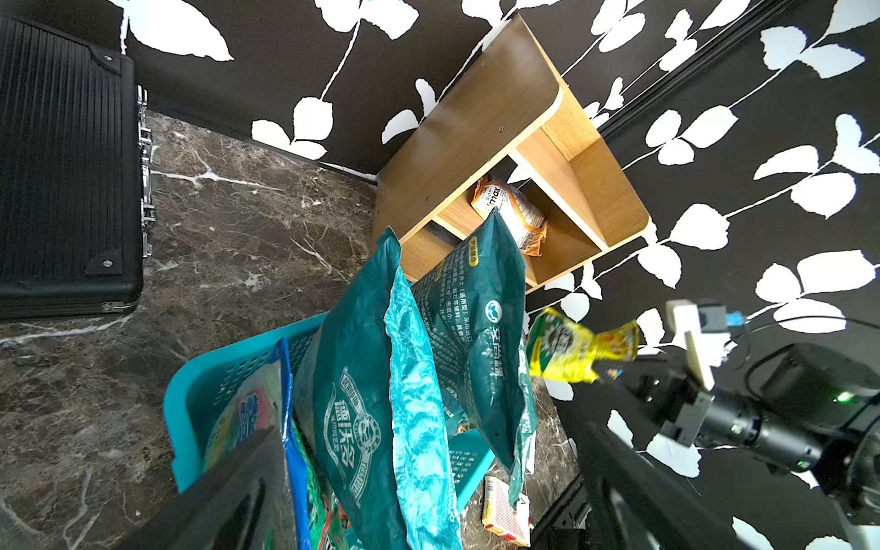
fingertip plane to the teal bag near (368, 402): 71mm
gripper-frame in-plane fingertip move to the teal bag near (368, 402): Left by 39mm, then down by 65mm
